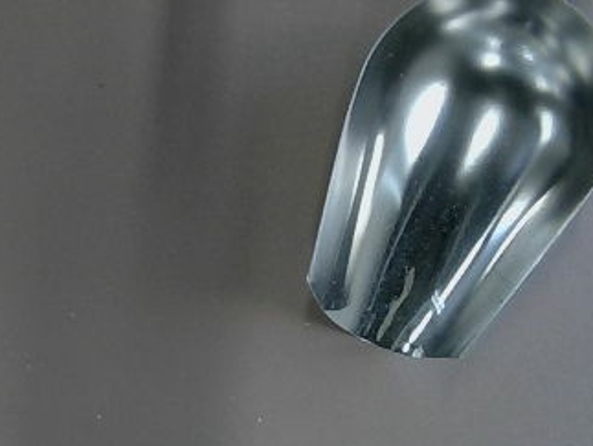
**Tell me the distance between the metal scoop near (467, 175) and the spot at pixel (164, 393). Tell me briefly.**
About 15.2 cm.

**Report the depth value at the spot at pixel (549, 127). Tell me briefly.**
Looks like 32.4 cm.

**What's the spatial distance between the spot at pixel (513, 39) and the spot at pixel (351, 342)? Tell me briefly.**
Close to 13.5 cm.

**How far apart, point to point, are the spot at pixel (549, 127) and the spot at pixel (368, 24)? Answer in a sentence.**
That's roughly 8.8 cm.

